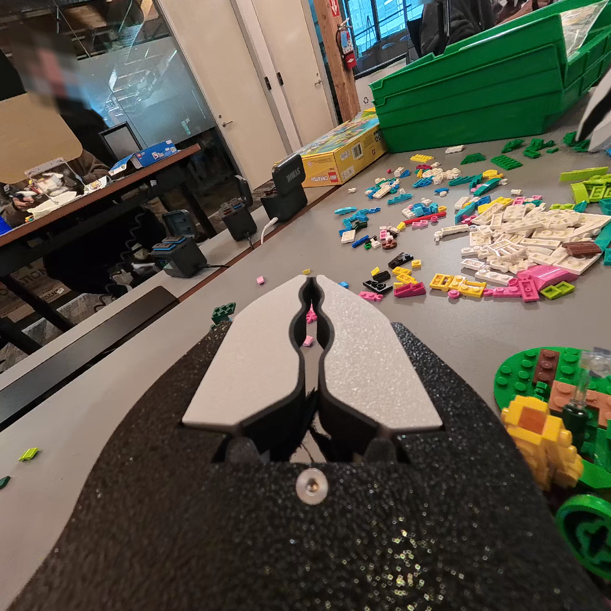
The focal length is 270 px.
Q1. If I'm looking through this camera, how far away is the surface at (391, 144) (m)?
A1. 0.544 m

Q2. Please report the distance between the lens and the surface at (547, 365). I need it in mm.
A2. 142 mm

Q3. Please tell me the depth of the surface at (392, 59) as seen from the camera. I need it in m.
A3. 3.508 m

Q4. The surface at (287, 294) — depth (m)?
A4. 0.110 m

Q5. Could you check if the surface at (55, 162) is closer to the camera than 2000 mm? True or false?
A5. true

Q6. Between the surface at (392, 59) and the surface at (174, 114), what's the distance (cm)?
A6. 292.9 cm

